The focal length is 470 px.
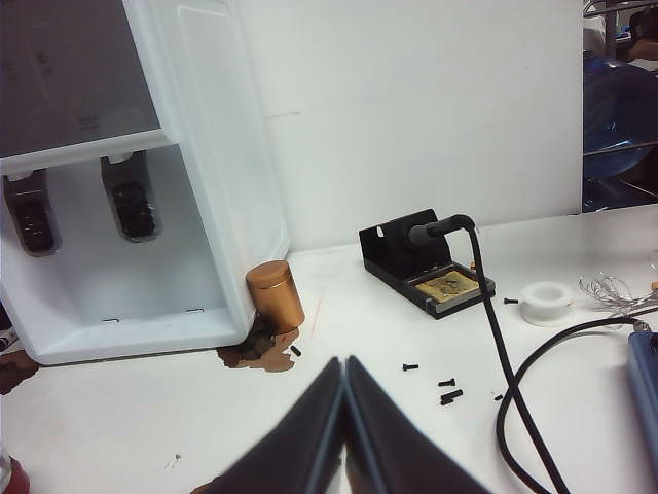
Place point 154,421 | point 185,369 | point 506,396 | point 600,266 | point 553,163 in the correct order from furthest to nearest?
point 553,163 → point 600,266 → point 185,369 → point 154,421 → point 506,396

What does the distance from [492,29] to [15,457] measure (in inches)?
25.89

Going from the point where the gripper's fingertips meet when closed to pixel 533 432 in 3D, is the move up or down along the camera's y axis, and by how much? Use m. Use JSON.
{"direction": "down", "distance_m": 0.092}

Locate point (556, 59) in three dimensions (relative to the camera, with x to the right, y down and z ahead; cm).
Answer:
(27.3, -22.9, 57.8)

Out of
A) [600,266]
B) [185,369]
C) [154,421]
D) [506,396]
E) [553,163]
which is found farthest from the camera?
[553,163]

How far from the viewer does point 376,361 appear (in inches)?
16.65

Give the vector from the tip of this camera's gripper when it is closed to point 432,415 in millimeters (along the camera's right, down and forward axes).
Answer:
(83, 92, 261)

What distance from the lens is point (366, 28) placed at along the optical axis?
0.577 metres

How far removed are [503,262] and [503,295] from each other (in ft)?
0.246

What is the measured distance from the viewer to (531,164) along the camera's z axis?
0.632m

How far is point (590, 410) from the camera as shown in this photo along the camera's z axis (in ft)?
1.110

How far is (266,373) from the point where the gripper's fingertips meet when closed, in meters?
0.353

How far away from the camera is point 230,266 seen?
1.503ft

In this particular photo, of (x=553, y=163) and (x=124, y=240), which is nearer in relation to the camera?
(x=124, y=240)

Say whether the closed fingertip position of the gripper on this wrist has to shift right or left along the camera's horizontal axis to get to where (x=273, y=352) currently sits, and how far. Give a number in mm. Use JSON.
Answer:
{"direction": "left", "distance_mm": 51}

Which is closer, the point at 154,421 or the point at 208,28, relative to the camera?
the point at 154,421

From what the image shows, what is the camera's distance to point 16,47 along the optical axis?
0.370 m

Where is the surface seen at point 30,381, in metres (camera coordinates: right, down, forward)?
(-0.318, 0.142, 0.490)

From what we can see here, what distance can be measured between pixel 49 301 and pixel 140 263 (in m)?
0.115

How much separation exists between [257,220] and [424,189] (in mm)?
246

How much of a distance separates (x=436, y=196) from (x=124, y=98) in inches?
16.56

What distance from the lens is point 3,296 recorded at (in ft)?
1.578

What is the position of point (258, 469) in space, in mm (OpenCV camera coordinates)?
(-11, 31, 65)

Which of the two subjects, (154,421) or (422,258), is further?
(422,258)

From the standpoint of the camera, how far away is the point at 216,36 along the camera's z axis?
1.632 ft

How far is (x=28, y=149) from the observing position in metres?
0.399

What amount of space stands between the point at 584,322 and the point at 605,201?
0.752 metres
